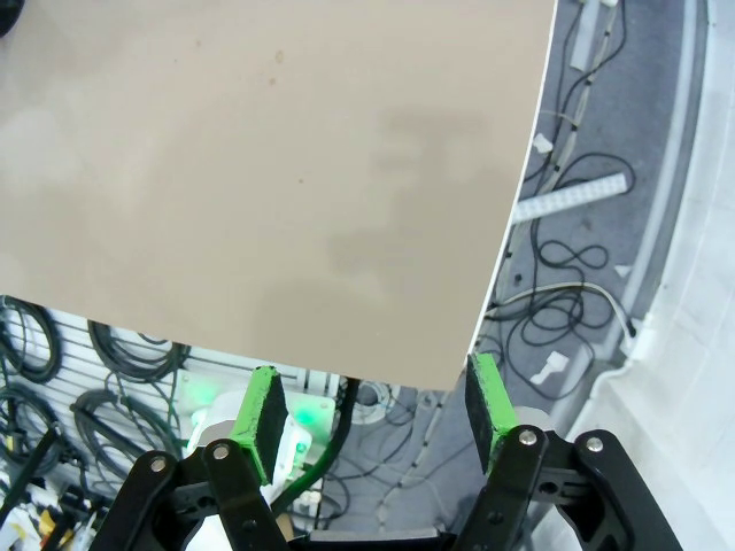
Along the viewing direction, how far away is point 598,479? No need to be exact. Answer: Close to 82 mm.
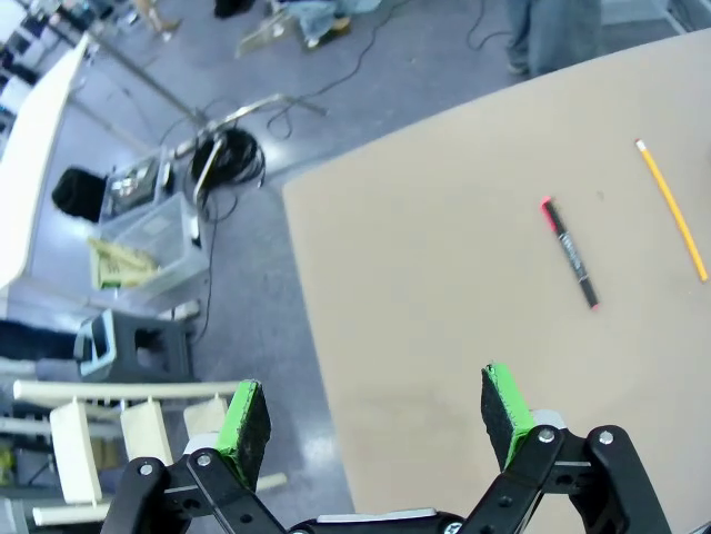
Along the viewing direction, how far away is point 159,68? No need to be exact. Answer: Close to 2623 mm.
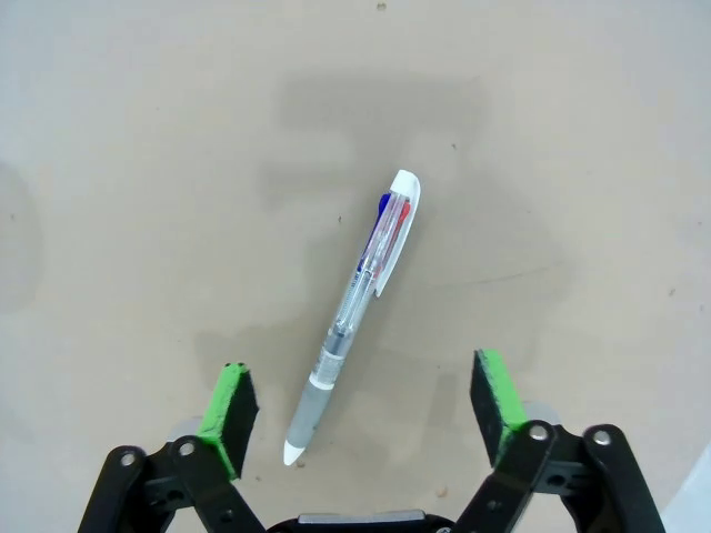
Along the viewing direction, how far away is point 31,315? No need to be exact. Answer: Close to 162 mm.
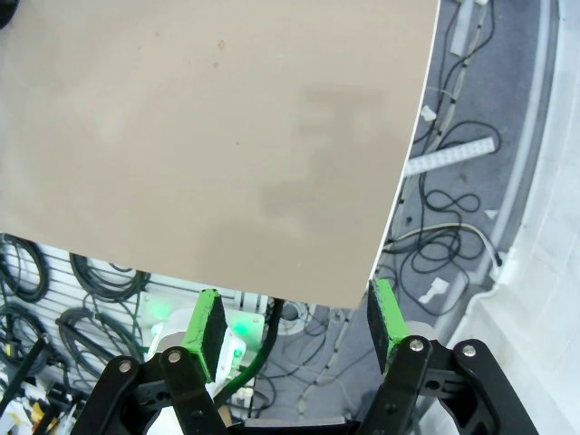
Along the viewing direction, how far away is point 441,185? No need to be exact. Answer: Close to 1143 mm.
